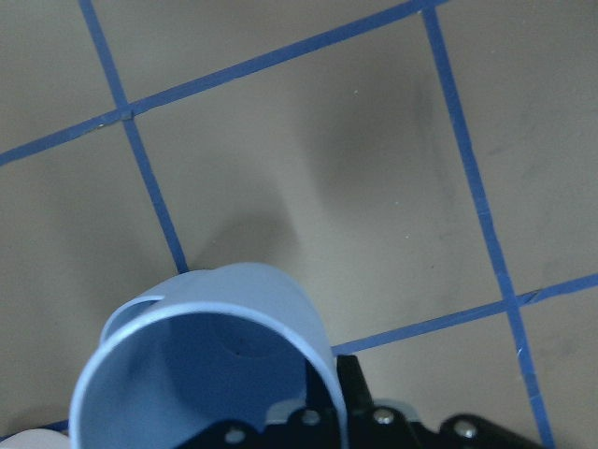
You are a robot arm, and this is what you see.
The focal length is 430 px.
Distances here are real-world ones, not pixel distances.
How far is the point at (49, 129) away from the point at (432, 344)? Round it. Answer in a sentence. The distance from the point at (49, 129) to the point at (432, 344) is 35 cm.
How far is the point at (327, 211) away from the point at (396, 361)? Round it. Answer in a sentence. The distance from the point at (327, 211) to the point at (396, 361) is 14 cm.
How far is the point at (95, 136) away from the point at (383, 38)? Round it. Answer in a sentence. The distance from the point at (95, 136) to the point at (383, 38) is 24 cm.
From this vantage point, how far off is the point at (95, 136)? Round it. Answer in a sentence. Judging by eye, the point at (95, 136) is 34 cm from the camera.
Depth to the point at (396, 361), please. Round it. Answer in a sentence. The camera sees the point at (396, 361) at a depth of 36 cm.
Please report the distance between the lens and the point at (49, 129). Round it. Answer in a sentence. The camera sees the point at (49, 129) at a depth of 35 cm.
